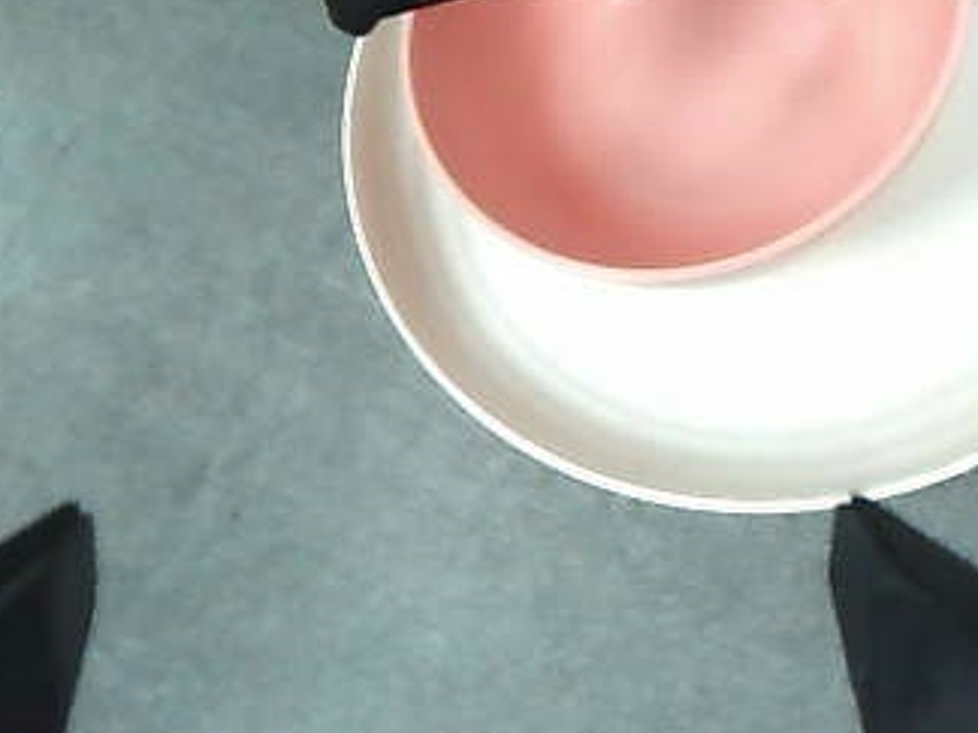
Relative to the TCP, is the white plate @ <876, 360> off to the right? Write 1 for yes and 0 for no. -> 1
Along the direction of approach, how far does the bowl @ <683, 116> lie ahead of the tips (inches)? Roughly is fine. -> 9 inches
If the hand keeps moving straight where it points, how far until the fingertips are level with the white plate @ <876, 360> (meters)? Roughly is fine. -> 0.17 meters
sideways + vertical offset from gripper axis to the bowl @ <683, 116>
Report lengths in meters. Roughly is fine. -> Right: 0.05 meters, down: 0.03 meters
